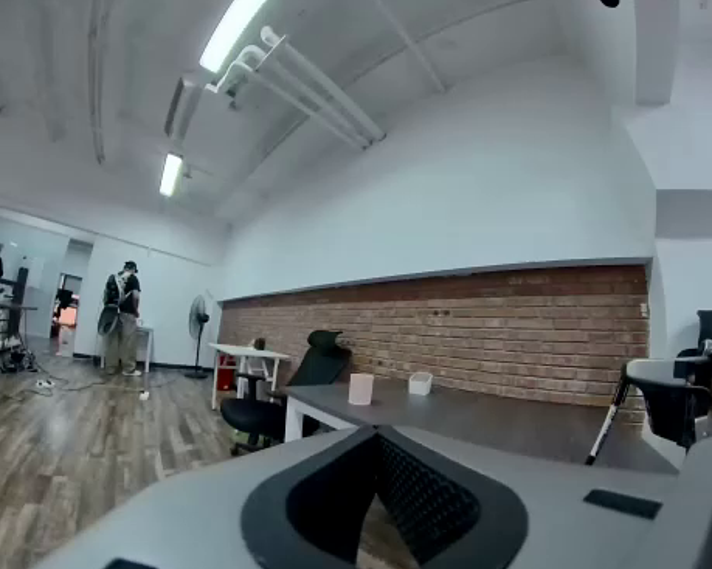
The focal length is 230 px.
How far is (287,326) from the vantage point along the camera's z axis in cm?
255.6

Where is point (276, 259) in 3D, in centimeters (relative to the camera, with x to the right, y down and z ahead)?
(-97.3, -31.3, 283.5)

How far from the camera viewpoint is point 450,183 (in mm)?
1416

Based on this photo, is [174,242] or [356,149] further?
[174,242]

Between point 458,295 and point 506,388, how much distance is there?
60.6cm

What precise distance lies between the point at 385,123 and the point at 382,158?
1.647 ft

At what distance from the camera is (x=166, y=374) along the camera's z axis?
3353 mm

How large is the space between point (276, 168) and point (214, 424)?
10.611 ft

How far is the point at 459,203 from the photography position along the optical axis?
1.34m

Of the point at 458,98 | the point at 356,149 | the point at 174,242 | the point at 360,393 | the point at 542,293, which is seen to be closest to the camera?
the point at 360,393

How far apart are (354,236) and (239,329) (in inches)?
107.40

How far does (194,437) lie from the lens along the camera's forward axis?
154.9 centimetres

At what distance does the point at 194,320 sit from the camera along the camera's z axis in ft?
12.65

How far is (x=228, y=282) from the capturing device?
160.44 inches

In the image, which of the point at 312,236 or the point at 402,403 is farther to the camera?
the point at 312,236

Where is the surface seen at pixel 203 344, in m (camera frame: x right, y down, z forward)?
(-3.101, 1.168, 4.242)

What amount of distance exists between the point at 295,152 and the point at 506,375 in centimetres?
318.4

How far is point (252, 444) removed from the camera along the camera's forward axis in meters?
1.41

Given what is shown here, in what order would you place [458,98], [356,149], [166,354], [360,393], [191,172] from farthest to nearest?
1. [166,354]
2. [191,172]
3. [356,149]
4. [458,98]
5. [360,393]

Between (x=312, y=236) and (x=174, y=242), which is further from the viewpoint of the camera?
(x=174, y=242)

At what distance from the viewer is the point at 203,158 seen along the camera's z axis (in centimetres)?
252.4

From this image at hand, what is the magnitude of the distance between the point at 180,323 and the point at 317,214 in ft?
12.13

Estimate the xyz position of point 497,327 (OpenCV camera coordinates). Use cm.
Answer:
(77.3, 22.9, 113.8)
